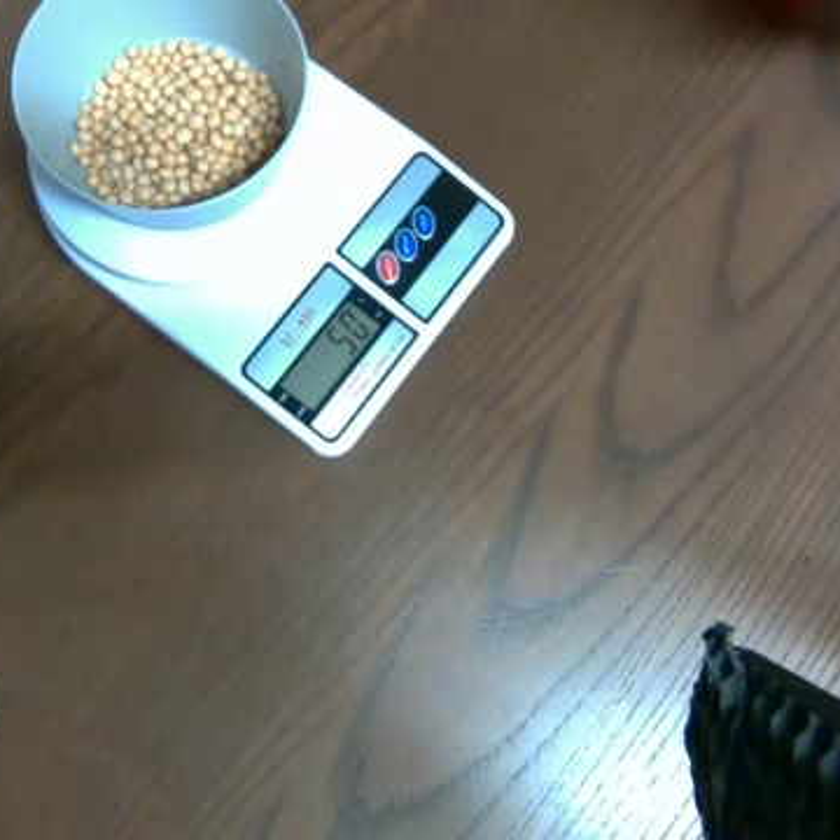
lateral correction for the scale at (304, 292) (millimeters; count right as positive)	-19
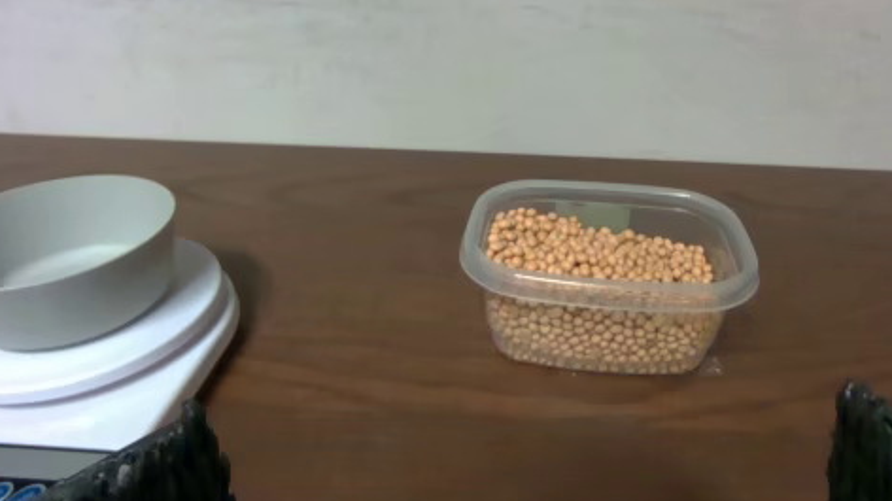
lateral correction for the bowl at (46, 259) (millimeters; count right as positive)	-278
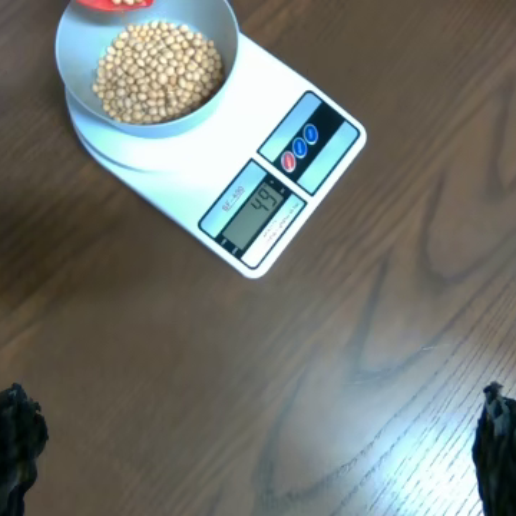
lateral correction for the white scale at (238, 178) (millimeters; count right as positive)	-18
